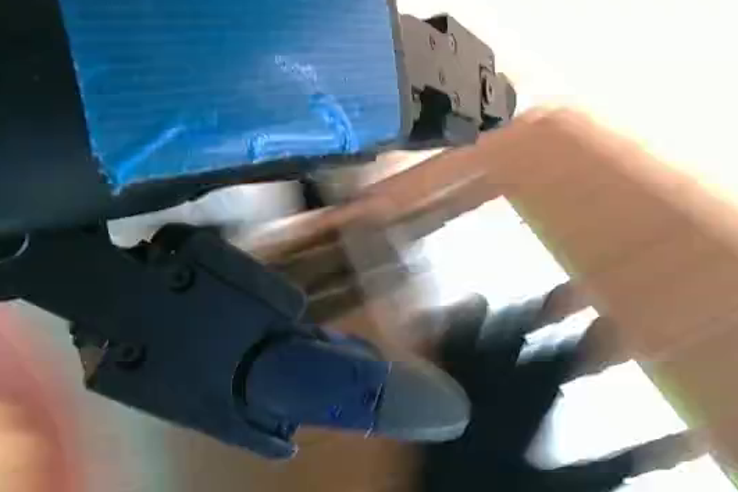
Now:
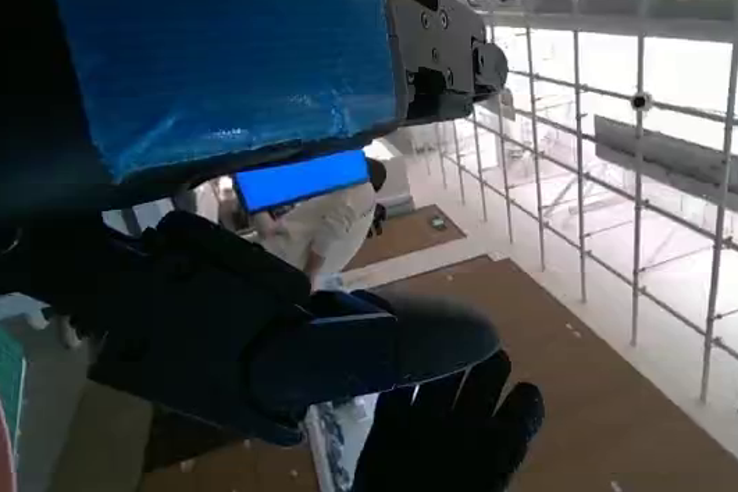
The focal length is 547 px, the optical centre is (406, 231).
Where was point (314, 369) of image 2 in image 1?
moved
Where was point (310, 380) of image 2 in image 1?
on the gripper
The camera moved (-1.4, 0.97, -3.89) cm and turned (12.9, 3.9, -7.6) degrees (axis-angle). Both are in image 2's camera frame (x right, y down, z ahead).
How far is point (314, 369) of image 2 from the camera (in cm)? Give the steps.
In image 1: it moved, so can't triangulate
Depth by eye ≈ 7.4 cm
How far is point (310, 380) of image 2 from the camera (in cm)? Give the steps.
In image 1: it moves with the camera, so can't triangulate
Depth by eye ≈ 7.5 cm
